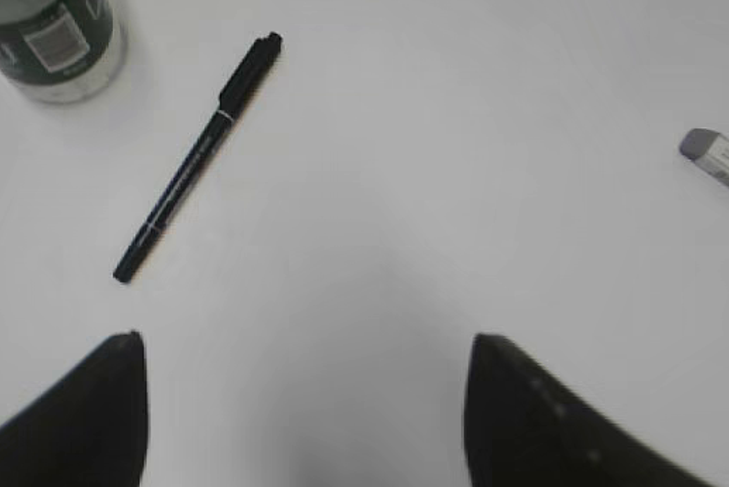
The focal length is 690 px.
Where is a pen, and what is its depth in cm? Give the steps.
Position in the image: (258, 61)
Edge pixels: (118, 280), (275, 34)
Size in the image = √((275 - 118)² + (280 - 34)²) = 292 px
Actual size ≈ 14.0 cm
Distance = focal length · actual size / size in the image = 690 · 14.0 / 292 = 33.1 cm
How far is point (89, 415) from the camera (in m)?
0.092
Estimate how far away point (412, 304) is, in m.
0.316
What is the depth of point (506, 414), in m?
0.099
